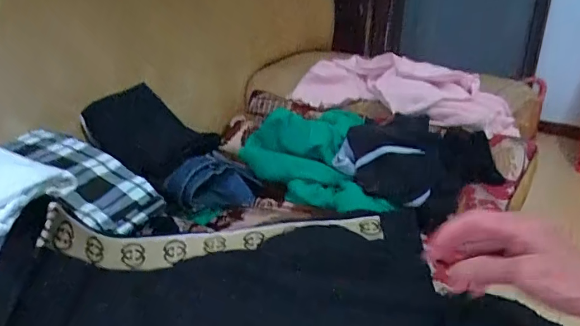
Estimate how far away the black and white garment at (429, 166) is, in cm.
70.9
